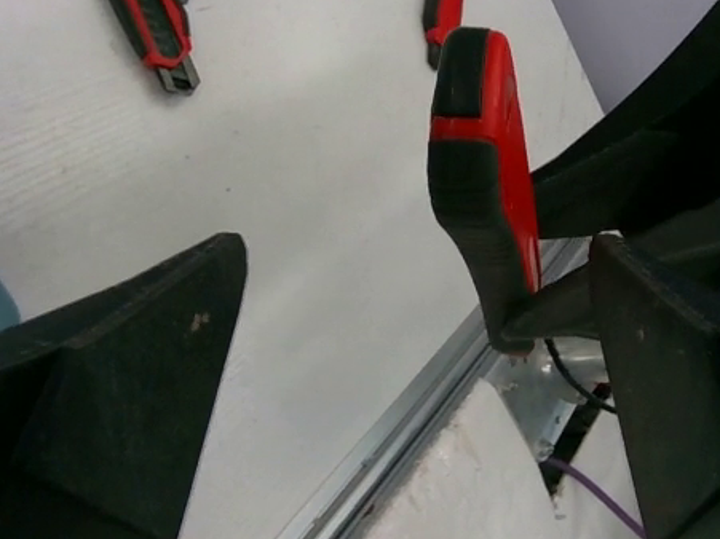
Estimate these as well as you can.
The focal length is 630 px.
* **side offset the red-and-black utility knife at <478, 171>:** Right: 1.4 centimeters.
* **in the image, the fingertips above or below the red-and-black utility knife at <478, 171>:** Below.
